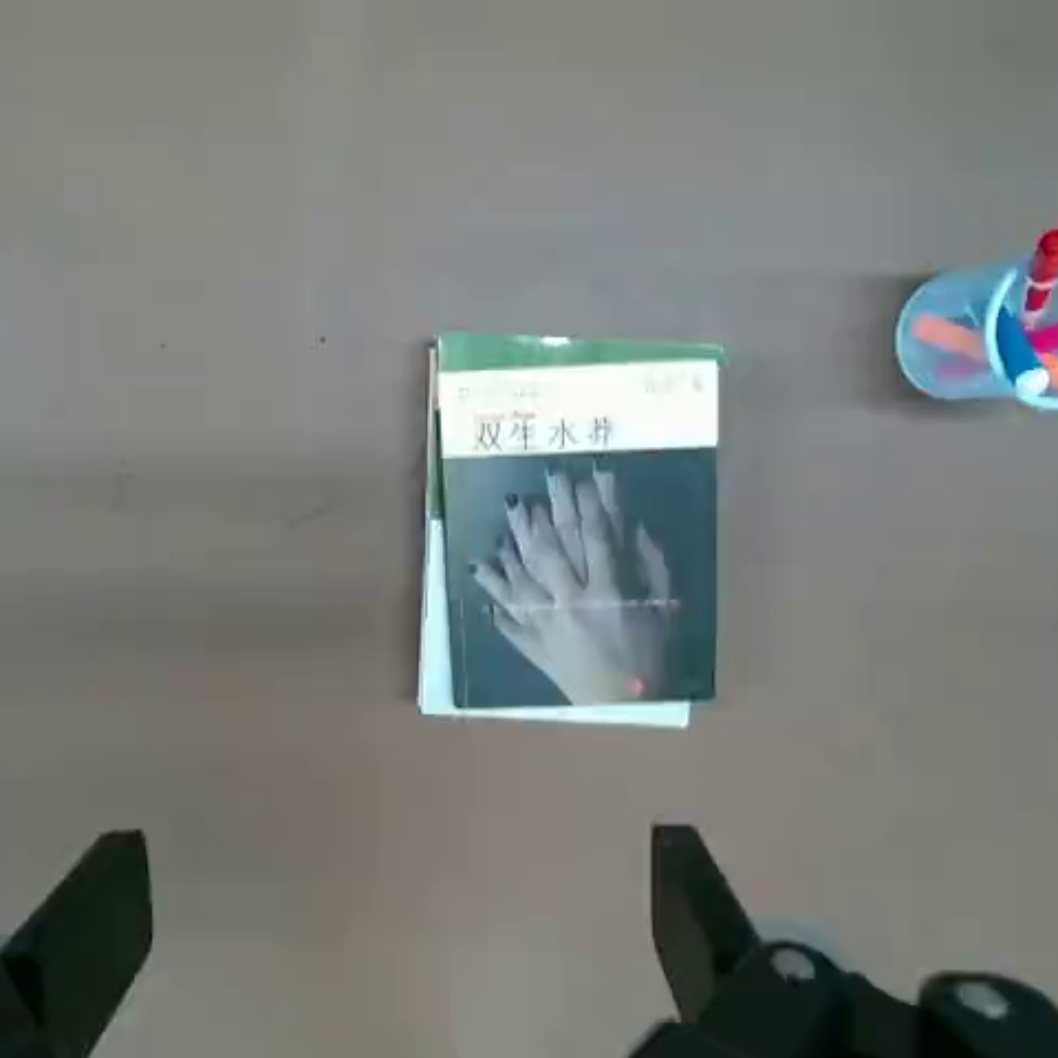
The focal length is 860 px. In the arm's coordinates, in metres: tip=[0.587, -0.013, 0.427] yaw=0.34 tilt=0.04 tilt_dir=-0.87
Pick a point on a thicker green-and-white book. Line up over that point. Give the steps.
Thicker green-and-white book: pixel (435, 642)
Going straight down, the gripper lands at: (435, 530)
Offset right in the picture ≈ -0.001 m
Offset up in the picture ≈ -0.072 m
Picture right, in the arm's axes = (cos(yaw), sin(yaw)) = (cos(0.34), sin(0.34)) = (0.943, 0.333)
Picture up, in the arm's axes = (-sin(yaw), cos(yaw)) = (-0.333, 0.943)
Move = offset right × picture right + offset up × picture up = -0.001 × (0.943, 0.333) + (-0.072) × (-0.333, 0.943) = (0.023, -0.068) m
New position = tip + move = (0.587, -0.013) + (0.023, -0.068) = (0.610, -0.081) m
Length of the move = √(0.023² + (-0.068)²) = 0.072 m
Already lined up (within 0.02 m)? 0.072 ≥ 0.02, so no
